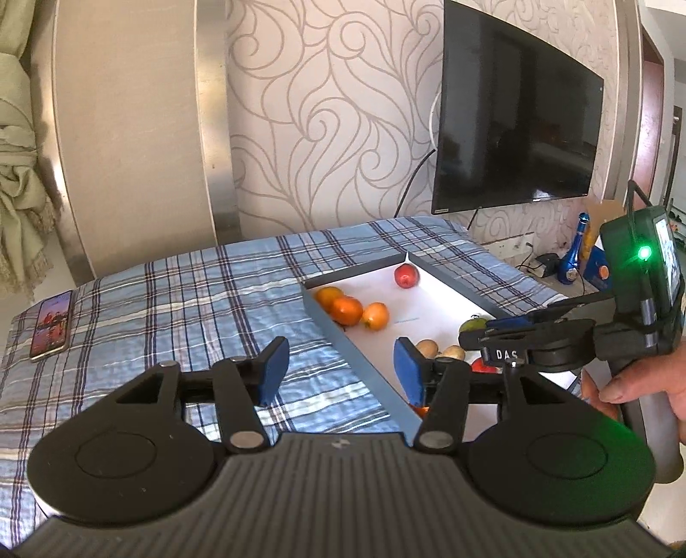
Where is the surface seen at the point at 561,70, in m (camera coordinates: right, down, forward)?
(0.705, -0.641, 0.696)

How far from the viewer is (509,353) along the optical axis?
0.637 feet

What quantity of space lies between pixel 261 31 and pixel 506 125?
25.54 inches

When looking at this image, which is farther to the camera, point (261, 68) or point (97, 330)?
point (261, 68)

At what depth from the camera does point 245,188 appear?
2.083 feet

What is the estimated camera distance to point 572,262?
108.2 cm

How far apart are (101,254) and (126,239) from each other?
0.222 feet

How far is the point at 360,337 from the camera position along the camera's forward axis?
0.365 metres

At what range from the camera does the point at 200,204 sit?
560 millimetres

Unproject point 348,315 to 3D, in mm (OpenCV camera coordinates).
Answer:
(8, 52, 366)

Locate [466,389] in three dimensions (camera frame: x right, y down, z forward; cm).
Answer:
(3.4, 3.3, 8.0)

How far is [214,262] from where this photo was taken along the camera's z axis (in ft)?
1.606

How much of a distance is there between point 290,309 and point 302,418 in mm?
170

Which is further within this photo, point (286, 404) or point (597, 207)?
point (597, 207)

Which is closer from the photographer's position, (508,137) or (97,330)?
(97,330)

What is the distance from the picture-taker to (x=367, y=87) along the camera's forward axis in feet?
2.059

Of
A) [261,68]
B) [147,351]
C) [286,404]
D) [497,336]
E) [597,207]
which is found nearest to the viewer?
[497,336]

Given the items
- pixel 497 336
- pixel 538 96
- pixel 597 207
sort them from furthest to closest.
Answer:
pixel 597 207 → pixel 538 96 → pixel 497 336

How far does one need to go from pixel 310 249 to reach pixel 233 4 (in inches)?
20.16

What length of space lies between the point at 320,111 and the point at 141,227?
0.433 metres

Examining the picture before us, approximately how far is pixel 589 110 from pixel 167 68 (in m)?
1.351

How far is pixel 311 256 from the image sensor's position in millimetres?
534

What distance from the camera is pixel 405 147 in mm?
737
